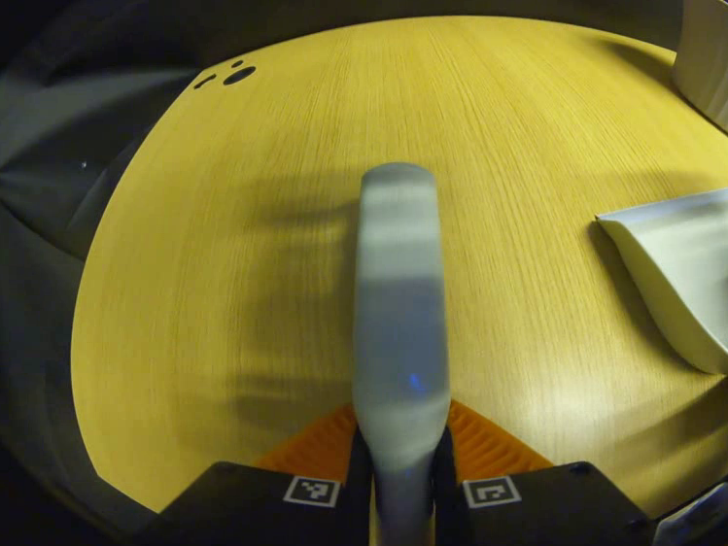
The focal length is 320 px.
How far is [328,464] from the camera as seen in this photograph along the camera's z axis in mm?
87

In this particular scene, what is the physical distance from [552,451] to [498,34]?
0.523m

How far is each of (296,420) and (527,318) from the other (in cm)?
15.0

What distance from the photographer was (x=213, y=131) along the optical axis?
292 mm

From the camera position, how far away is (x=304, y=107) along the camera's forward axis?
27.0 centimetres

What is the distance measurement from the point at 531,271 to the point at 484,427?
0.355 feet

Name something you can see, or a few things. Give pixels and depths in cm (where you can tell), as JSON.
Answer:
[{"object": "desktop", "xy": [242, 296], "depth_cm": 20.3}, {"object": "broom", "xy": [399, 296]}]

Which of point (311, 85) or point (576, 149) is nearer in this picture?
point (576, 149)

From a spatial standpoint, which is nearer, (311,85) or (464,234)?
(464,234)

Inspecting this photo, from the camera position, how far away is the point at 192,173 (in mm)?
268

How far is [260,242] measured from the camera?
215mm

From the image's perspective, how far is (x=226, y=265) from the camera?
21.5 cm

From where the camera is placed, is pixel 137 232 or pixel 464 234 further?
pixel 137 232

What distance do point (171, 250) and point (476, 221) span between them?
248 mm

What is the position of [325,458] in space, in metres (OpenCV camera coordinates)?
(-0.016, 0.074, 0.091)

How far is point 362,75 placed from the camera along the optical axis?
0.276 m

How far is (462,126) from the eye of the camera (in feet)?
0.712

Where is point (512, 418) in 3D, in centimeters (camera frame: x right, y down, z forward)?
(7.8, 9.1, 13.7)
